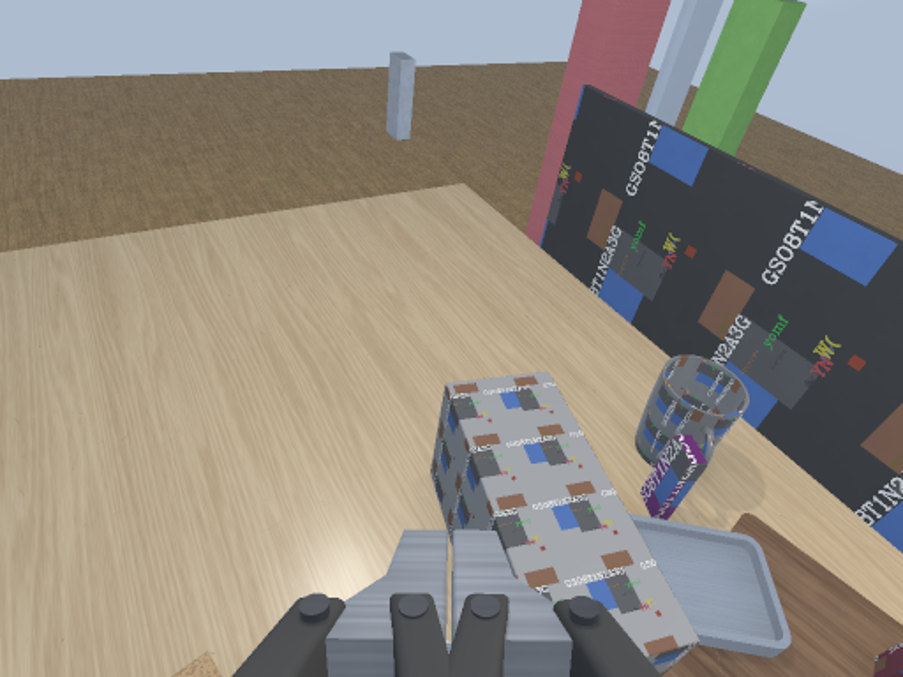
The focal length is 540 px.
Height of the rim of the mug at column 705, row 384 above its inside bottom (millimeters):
113 mm
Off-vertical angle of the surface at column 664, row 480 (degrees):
0°
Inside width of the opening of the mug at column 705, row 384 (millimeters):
87 mm
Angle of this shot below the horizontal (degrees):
41°
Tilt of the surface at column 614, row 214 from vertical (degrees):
0°
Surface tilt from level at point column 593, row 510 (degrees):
0°
